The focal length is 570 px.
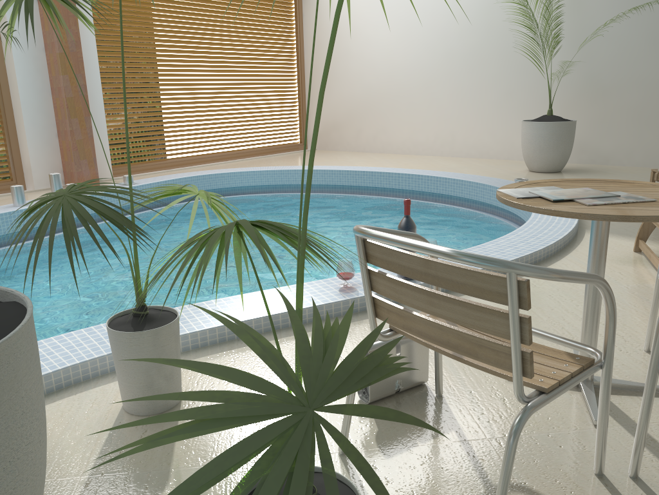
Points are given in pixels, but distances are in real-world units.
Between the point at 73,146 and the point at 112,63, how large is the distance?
169 cm

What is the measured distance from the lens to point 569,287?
3161 mm

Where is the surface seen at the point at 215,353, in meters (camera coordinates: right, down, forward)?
(-0.49, 0.46, 2.47)

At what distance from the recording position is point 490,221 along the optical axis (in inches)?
232

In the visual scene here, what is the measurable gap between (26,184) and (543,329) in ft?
21.4

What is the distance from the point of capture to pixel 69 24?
664cm

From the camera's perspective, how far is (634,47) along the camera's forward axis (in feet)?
24.0

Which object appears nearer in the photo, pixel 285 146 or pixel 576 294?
pixel 576 294

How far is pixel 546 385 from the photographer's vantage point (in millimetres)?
1408

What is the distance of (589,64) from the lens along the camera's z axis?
7679 mm

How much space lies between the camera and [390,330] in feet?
5.89

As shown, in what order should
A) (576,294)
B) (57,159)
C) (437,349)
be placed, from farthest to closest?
(57,159)
(576,294)
(437,349)

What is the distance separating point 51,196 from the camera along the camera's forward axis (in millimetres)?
1624

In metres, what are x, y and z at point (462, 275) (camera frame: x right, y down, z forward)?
(0.32, 0.07, 1.36)

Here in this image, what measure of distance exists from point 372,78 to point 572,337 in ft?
26.2

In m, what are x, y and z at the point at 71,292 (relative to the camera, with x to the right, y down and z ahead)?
(-1.84, 0.32, 4.07)

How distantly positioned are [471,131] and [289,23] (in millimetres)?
4074

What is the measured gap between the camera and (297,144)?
10.8m

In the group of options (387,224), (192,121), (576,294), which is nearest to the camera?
(576,294)

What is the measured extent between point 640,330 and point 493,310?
1641 mm

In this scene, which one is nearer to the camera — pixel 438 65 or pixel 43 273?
pixel 43 273

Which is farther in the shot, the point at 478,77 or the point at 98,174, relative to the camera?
the point at 478,77

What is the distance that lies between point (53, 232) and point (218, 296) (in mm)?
2410
